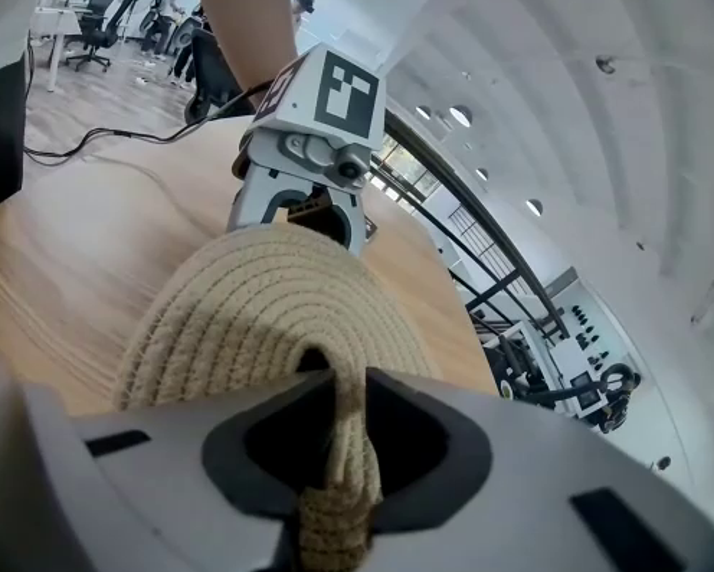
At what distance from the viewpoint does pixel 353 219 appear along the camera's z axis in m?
0.190

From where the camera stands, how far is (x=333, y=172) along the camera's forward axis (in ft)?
0.516

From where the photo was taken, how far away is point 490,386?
1.382 feet

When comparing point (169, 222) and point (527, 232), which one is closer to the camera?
point (169, 222)

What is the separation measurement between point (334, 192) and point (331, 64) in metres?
0.098

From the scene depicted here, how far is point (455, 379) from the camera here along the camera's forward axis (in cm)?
35.0

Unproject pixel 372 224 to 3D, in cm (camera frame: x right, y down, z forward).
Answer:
(3.5, -14.3, 49.0)

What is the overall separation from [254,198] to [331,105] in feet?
0.270

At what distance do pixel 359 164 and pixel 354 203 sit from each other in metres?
0.044

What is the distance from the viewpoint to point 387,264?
435mm

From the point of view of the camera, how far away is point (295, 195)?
0.153 meters

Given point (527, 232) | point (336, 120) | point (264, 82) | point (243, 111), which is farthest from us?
point (527, 232)

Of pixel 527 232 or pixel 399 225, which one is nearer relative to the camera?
pixel 399 225

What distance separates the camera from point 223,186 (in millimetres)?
263

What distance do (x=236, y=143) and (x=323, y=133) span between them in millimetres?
367

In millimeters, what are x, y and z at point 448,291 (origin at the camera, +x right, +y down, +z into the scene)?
(255, 19, 587)

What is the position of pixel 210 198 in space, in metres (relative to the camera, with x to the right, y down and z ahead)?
(-0.190, -0.111, 0.237)

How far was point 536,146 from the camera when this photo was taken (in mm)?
3731

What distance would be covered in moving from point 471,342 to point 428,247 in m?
0.372

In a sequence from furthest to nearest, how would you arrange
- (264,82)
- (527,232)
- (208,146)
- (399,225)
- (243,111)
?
(527,232)
(243,111)
(399,225)
(208,146)
(264,82)

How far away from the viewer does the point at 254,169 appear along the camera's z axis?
0.128 m

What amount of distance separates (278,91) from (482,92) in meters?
6.046

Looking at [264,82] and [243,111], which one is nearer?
[264,82]
